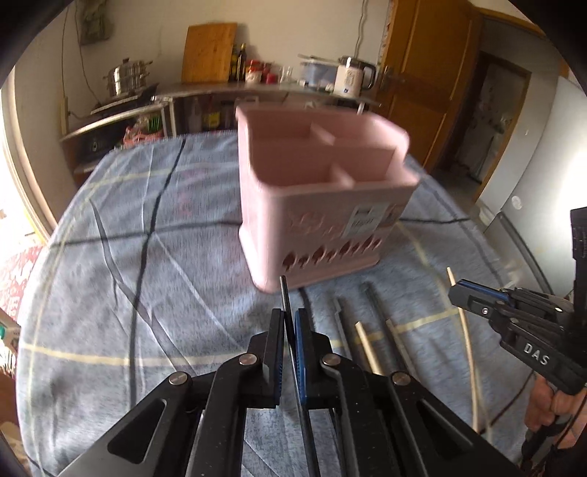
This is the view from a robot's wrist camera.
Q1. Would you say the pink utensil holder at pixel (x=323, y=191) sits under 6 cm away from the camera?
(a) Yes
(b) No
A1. b

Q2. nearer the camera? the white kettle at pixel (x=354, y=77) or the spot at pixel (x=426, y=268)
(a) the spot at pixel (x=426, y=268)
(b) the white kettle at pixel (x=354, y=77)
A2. a

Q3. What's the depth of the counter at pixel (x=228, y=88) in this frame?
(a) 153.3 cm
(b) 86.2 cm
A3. b

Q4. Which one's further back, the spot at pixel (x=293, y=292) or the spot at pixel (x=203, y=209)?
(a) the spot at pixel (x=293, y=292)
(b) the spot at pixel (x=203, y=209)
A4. b

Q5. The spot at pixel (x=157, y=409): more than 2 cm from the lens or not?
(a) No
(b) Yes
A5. b

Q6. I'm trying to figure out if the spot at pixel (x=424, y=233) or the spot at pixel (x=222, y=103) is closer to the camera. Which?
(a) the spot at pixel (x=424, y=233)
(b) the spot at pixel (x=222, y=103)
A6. a

